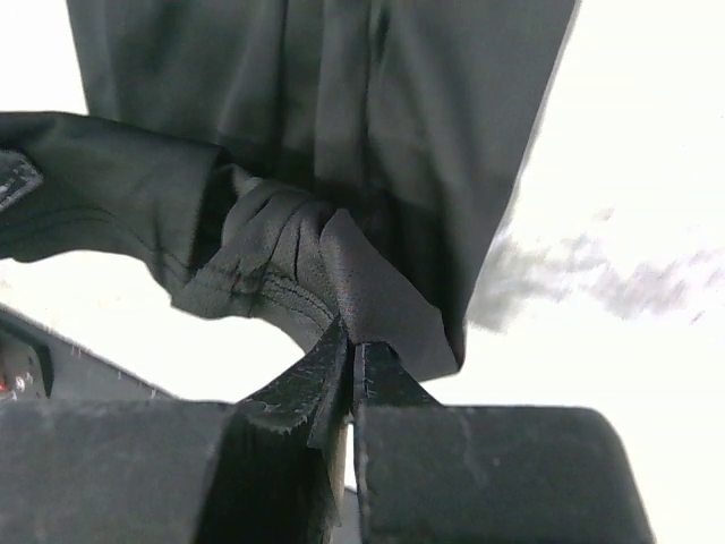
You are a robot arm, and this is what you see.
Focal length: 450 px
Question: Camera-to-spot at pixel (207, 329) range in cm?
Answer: 27.8

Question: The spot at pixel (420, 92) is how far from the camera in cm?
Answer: 17.0

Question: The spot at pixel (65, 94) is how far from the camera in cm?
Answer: 24.3

